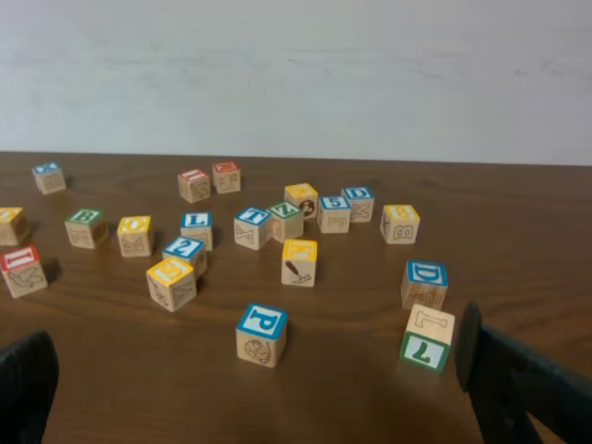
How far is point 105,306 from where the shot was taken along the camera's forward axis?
1.081ft

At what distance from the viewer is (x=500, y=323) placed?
13.57 inches

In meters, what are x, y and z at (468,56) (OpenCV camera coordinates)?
(0.226, -0.220, 0.553)

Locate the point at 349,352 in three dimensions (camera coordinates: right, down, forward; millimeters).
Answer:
(39, 98, 307)

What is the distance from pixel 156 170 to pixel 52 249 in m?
0.206

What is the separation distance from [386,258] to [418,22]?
0.322 m

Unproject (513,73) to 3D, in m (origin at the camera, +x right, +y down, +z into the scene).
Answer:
(0.290, -0.200, 0.566)

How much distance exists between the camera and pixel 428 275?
13.42 inches

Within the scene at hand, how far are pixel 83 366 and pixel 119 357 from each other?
0.084 feet

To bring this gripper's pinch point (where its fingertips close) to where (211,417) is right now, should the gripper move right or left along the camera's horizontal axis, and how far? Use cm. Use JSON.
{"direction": "left", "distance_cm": 4.4}

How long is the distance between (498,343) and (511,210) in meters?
0.479

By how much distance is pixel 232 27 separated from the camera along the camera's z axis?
0.525m

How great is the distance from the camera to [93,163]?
57.9 centimetres

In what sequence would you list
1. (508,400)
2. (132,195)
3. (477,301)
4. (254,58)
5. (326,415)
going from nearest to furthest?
(508,400), (326,415), (477,301), (132,195), (254,58)

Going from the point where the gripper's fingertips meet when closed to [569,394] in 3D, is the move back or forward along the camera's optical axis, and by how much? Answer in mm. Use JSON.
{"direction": "back", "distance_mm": 24}

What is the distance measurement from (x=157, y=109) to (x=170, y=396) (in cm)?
44.5

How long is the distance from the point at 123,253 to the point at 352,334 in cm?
23.3

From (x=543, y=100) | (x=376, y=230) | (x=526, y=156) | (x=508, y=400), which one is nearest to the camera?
(x=508, y=400)

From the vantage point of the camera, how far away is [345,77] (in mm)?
562

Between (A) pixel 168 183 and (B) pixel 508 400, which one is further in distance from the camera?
(A) pixel 168 183

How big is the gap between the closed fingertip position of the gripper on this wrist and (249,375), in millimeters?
204

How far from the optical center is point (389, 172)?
59.0 cm

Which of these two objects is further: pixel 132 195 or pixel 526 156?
pixel 526 156

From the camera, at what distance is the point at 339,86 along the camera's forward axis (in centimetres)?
56.9

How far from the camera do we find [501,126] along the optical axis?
605 mm

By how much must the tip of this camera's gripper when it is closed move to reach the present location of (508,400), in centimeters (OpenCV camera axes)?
(5.3, 0.2, -0.8)
